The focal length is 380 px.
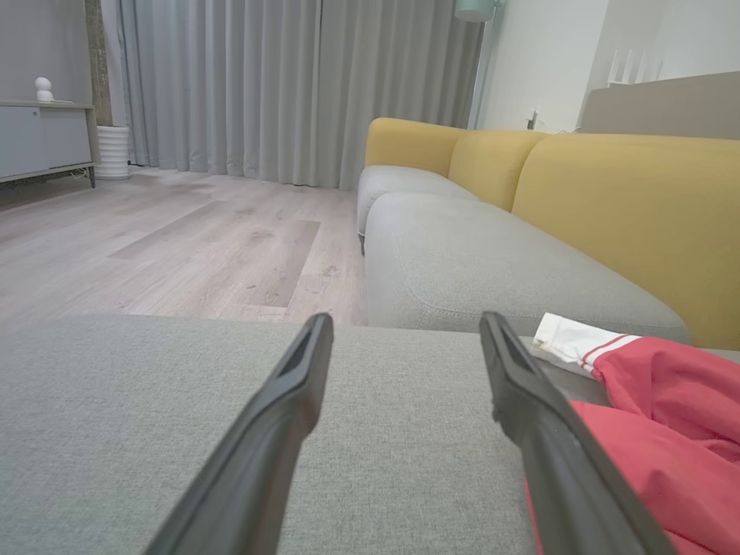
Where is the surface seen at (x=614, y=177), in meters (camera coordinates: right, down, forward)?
(0.658, -0.270, 0.962)

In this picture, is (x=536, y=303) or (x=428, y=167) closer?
(x=536, y=303)

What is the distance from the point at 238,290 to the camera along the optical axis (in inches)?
51.85

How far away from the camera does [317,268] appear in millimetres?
1593

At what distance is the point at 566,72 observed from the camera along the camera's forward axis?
1.795 metres

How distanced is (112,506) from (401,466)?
0.532 feet

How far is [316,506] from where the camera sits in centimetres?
21.0

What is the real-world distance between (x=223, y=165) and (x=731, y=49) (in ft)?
11.166

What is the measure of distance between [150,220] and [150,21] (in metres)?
2.128

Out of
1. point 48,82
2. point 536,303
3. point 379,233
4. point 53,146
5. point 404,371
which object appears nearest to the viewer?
point 404,371

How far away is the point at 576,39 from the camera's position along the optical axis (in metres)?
1.732

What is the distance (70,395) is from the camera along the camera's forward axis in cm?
28.2

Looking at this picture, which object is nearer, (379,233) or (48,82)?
(379,233)

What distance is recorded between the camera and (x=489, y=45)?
303.3cm

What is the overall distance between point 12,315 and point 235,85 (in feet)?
9.084

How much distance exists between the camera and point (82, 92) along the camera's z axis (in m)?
2.686

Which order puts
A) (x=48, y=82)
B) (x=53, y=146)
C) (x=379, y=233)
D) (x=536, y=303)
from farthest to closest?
(x=48, y=82)
(x=53, y=146)
(x=379, y=233)
(x=536, y=303)

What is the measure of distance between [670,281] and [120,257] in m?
1.729

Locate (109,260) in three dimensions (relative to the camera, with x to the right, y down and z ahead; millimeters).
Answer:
(-949, -62, 1448)

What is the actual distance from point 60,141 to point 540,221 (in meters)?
2.474

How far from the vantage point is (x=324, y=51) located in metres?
3.165

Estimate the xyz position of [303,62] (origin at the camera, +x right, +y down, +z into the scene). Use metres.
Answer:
(-0.532, -1.746, 3.165)
